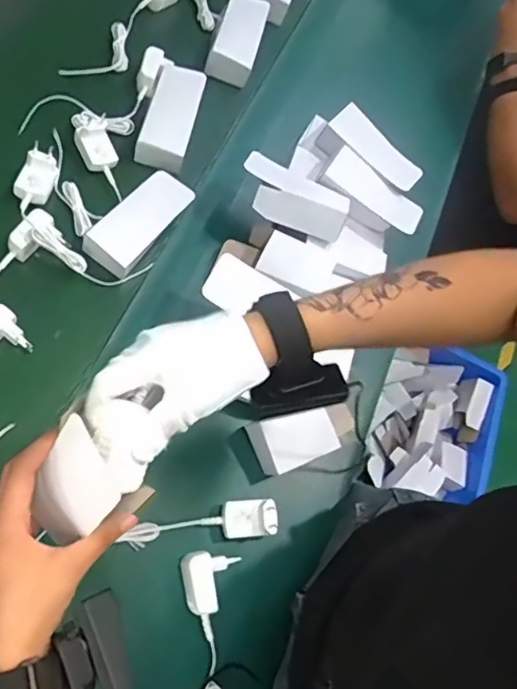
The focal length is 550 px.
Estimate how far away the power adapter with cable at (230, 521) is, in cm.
60.9
